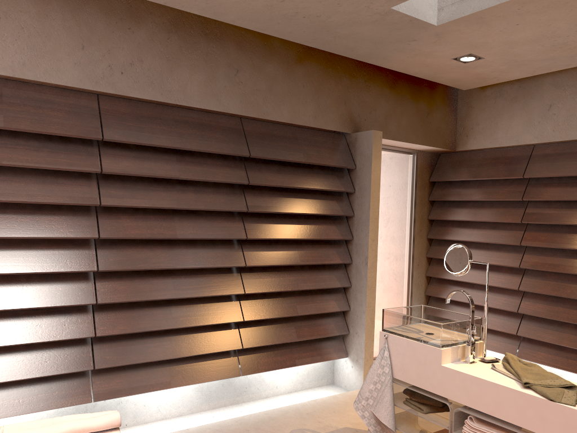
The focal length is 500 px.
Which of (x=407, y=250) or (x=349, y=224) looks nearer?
(x=349, y=224)

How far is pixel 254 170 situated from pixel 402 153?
1887 mm

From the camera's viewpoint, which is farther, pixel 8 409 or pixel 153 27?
pixel 153 27

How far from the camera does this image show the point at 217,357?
341 centimetres

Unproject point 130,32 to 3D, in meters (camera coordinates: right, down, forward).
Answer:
(-0.96, -1.11, 3.02)

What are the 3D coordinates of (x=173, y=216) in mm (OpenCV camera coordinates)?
(-739, 2, 3205)

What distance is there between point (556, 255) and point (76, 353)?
141 inches

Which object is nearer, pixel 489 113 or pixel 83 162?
pixel 83 162

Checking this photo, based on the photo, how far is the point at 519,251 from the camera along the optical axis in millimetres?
4274

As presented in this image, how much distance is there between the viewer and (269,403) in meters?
3.66

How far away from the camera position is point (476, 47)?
3383 millimetres

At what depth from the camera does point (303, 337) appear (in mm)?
3748

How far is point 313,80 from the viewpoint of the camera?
151 inches

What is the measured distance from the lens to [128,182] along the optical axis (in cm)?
304

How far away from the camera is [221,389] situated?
3557 millimetres

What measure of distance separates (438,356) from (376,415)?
0.51 meters

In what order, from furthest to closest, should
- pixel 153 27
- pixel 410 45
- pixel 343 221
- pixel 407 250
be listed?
1. pixel 407 250
2. pixel 343 221
3. pixel 410 45
4. pixel 153 27

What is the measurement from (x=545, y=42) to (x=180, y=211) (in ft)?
8.56

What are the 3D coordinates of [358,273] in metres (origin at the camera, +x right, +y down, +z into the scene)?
(0.55, 0.45, 3.95)

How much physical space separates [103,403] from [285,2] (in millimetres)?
2622

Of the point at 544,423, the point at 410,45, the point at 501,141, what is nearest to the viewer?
the point at 544,423

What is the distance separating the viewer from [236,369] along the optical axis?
3.44 m

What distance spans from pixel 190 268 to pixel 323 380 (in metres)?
1.62
